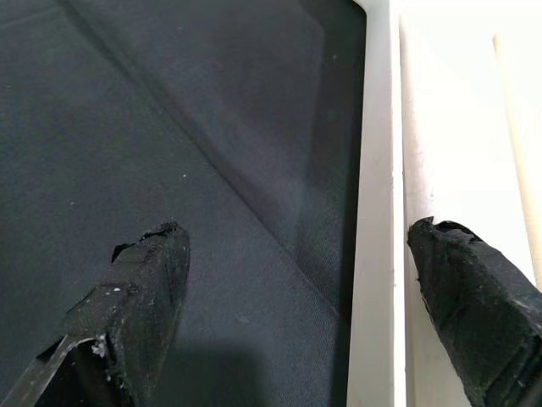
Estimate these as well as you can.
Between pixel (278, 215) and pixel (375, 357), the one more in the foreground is pixel (375, 357).
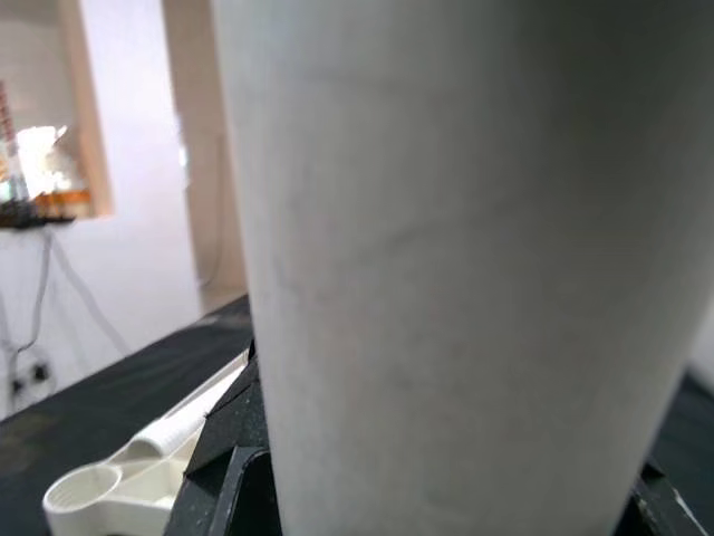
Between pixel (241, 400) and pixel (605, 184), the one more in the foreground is pixel (605, 184).
